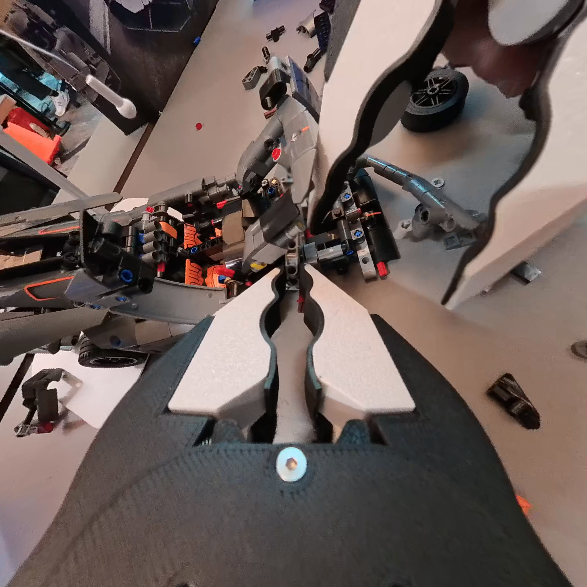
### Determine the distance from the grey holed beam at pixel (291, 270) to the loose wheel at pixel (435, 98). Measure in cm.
16.4

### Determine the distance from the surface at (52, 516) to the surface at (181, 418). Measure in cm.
26.0

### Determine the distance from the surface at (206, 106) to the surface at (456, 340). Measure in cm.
37.6

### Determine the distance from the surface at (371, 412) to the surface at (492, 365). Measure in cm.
10.3

